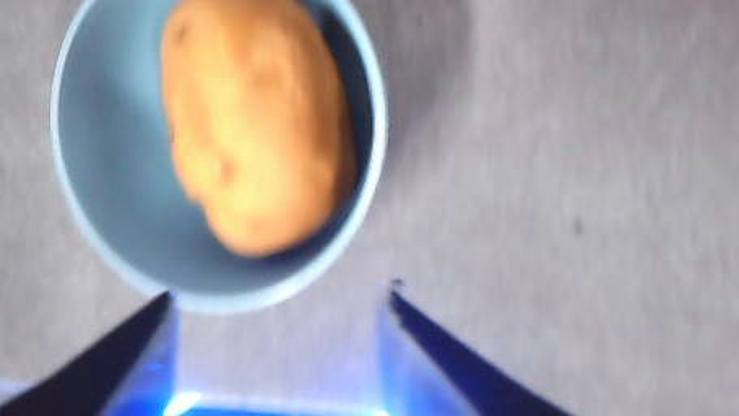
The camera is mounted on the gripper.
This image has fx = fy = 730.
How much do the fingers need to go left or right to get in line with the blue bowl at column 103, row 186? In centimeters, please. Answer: left 6.5 centimeters
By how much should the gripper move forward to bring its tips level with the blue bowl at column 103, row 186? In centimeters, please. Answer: approximately 12.7 centimeters
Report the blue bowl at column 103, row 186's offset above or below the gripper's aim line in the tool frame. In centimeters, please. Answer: down 2.9 centimeters
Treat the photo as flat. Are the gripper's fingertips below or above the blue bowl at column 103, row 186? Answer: below
